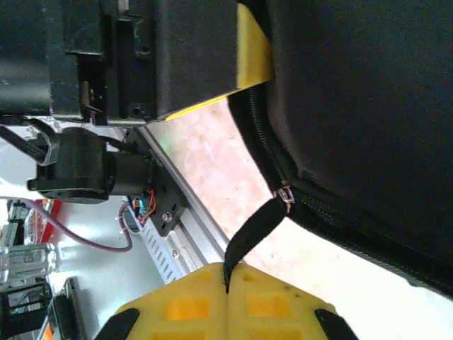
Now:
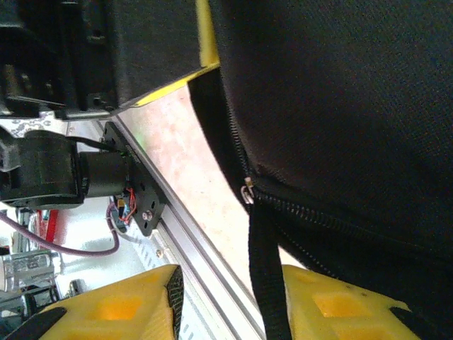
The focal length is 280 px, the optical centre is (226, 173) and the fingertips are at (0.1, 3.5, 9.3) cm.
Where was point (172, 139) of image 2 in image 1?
[200, 147]
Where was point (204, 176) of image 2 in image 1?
[231, 184]
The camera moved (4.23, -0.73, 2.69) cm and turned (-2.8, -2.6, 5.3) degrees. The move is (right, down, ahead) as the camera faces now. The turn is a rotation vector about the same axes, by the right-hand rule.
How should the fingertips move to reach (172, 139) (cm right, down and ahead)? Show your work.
Match in image 1: (200, 147)
Lens distortion: small
Without the rotation = (200, 147) rotated by (2.8, 2.6, -5.3) degrees = (210, 135)
Disparity in x = 210 - 172 = 38 px
Pixels from centre = 210 - 226 = -16 px
Depth = (focal length · move right - pixels from centre · move ahead) / disparity = (280 · 4.23 - (-16) · 2.69) / 38 = (1184.4 - (-43.04)) / 38 = 1227.44 / 38 = 32.3 cm
Right of the camera = (x - centre x) · depth / focal length = (172 - 226) · 32.3 / 280 = -6.2 cm
Down from the camera = (y - centre y) · depth / focal length = (139 - 173) · 32.3 / 280 = -3.9 cm
Offset = (right, down, depth) - fingertips = (-6.2, -3.9, 32.3) - (0.1, 3.5, 9.3) = (-6.3, -7.4, 23.0) cm
Would the fingertips close on that exact spot? no
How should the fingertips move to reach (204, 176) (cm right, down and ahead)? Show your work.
Match in image 1: (231, 184)
Lens distortion: small
Without the rotation = (231, 184) rotated by (2.8, 2.6, -5.3) degrees = (244, 169)
Disparity in x = 244 - 204 = 40 px
Pixels from centre = 244 - 226 = 18 px
Depth = (focal length · move right - pixels from centre · move ahead) / disparity = (280 · 4.23 - 18 · 2.69) / 40 = (1184.4 - 48.42) / 40 = 1135.98 / 40 = 28.4 cm
Right of the camera = (x - centre x) · depth / focal length = (204 - 226) · 28.4 / 280 = -2.2 cm
Down from the camera = (y - centre y) · depth / focal length = (176 - 173) · 28.4 / 280 = 0.3 cm
Offset = (right, down, depth) - fingertips = (-2.2, 0.3, 28.4) - (0.1, 3.5, 9.3) = (-2.3, -3.2, 19.1) cm
Would the fingertips close on that exact spot? no
